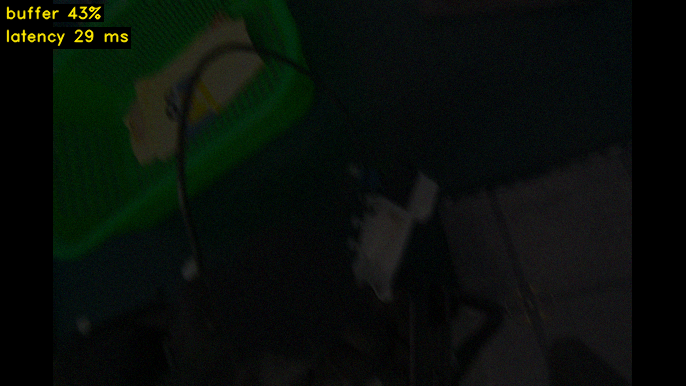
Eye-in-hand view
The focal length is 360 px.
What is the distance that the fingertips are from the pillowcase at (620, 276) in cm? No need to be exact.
29

